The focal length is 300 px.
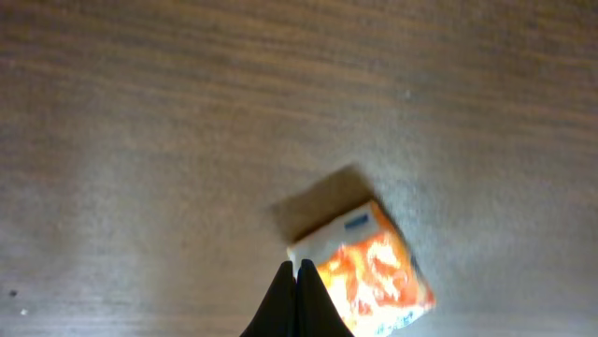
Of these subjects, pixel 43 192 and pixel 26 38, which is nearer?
pixel 26 38

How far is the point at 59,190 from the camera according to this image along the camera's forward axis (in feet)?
0.447

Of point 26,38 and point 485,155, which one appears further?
point 485,155

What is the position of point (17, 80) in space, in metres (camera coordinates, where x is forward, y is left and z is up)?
(0.112, 0.105, 0.033)

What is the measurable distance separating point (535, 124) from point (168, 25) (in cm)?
16.4

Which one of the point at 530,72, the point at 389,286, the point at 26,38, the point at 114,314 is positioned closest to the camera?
the point at 26,38

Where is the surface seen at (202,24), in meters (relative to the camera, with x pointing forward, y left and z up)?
(0.108, 0.035, 0.052)

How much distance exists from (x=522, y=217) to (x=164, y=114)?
0.194 meters

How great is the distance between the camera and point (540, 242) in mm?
182

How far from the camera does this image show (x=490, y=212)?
0.166m

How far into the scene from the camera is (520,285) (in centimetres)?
20.2

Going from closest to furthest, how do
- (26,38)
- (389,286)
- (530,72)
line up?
(26,38) < (530,72) < (389,286)

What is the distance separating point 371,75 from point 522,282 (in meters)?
0.182

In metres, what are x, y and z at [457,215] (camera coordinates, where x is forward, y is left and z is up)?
(0.165, -0.087, -0.025)

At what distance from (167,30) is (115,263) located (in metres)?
0.124

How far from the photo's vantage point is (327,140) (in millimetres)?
136

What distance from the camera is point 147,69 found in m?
0.114

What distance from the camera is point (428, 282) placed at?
191 mm

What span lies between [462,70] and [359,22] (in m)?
0.049

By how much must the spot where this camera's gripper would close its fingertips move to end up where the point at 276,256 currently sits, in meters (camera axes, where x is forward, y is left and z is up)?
(0.073, 0.012, -0.015)

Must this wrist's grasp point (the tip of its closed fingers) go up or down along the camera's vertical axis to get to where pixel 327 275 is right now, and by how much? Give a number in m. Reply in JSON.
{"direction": "down", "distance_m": 0.019}

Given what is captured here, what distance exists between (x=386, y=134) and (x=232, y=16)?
0.261 ft

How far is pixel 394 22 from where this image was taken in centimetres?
11.4

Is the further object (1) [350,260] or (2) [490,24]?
(1) [350,260]

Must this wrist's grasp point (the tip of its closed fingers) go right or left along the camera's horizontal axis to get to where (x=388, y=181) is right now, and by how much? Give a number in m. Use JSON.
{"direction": "right", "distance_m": 0.045}

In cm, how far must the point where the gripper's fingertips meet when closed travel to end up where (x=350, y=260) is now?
6.2

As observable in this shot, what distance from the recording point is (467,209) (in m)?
0.164
